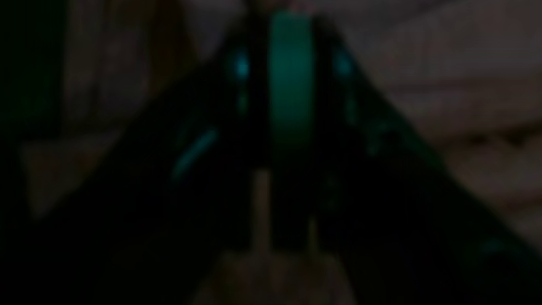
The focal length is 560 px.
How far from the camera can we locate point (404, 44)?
0.590 ft

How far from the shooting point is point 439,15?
18.1 cm

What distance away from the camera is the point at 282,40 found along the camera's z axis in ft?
0.32

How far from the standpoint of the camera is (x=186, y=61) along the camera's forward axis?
15.8 centimetres

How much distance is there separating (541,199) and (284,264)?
9.9 centimetres

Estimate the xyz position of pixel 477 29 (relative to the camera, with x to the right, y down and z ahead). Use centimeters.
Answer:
(7.1, -4.2, 18.7)

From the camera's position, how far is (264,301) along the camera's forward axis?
18.3 cm

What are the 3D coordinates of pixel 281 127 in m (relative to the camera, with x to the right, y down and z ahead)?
(0.002, -0.004, 0.096)

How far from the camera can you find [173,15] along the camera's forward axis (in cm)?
15.5

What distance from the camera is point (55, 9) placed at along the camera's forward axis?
0.485ft

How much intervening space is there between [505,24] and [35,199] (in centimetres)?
16.0

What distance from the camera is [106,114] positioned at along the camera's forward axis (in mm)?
158

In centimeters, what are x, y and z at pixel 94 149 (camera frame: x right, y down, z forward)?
(-4.8, -0.1, 15.4)

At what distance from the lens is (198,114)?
0.09 metres
